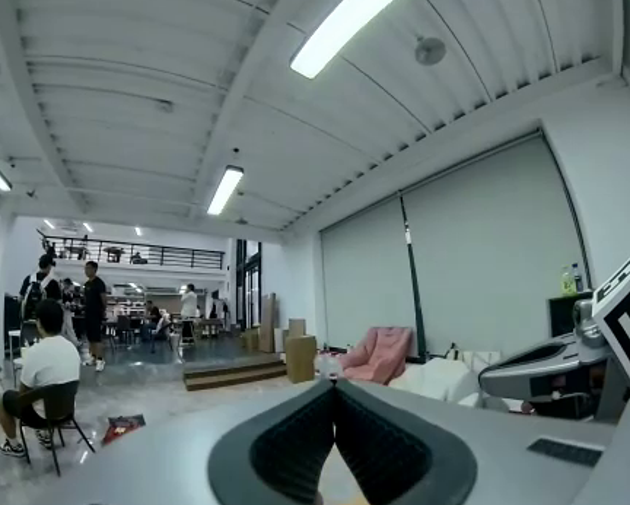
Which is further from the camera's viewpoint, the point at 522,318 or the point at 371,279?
the point at 371,279

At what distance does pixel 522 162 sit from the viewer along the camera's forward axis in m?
1.568

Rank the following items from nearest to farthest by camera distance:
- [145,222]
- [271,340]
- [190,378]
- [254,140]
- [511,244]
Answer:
1. [511,244]
2. [254,140]
3. [190,378]
4. [145,222]
5. [271,340]

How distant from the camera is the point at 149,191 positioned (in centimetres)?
283.3

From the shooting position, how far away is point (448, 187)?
222.4cm

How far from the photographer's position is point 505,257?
1652 millimetres

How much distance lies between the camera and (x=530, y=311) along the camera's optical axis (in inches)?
54.66

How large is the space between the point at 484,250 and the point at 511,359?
220.9 centimetres

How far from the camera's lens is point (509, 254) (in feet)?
5.317

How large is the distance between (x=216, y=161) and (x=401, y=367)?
3109mm

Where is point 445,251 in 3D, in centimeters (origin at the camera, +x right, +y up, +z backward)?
(141.6, 2.7, -217.3)

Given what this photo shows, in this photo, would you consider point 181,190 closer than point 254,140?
No

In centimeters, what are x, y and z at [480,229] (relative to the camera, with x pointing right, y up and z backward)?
(165.4, 25.8, -188.7)

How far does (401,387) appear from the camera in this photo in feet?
5.711

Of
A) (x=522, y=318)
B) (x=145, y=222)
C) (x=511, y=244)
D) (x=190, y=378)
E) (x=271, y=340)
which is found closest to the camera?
(x=522, y=318)

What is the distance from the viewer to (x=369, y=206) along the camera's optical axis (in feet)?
10.434

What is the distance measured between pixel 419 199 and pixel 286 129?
1719 mm

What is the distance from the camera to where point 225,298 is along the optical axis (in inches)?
218.36

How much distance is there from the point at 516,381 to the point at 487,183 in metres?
2.494

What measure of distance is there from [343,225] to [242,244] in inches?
128.50

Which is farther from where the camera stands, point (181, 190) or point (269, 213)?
point (269, 213)

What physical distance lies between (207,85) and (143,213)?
2781 millimetres

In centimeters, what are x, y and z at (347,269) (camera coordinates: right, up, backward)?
(50.8, -25.9, -338.4)
